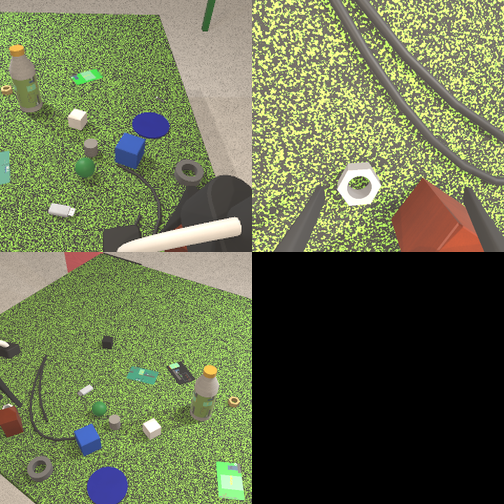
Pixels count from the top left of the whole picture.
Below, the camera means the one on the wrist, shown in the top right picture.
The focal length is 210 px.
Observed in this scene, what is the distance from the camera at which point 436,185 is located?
0.169 m

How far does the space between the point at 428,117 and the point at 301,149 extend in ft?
0.304

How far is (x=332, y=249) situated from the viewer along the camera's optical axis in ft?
0.551

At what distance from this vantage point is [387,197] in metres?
0.166

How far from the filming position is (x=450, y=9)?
145 millimetres

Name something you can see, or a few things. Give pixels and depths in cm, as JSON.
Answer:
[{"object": "nut", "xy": [360, 194], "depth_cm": 15.4}, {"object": "block", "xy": [434, 222], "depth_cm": 12.5}]

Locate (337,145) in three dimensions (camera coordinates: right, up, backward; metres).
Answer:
(-0.028, -0.014, -0.153)

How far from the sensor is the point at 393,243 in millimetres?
174

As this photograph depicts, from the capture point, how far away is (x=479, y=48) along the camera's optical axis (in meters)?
0.153

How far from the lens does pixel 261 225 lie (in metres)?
0.157

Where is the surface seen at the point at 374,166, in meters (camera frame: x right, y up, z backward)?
(-0.002, -0.030, -0.160)

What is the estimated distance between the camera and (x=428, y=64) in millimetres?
150

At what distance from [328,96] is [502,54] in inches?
5.17

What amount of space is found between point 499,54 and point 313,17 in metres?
0.133
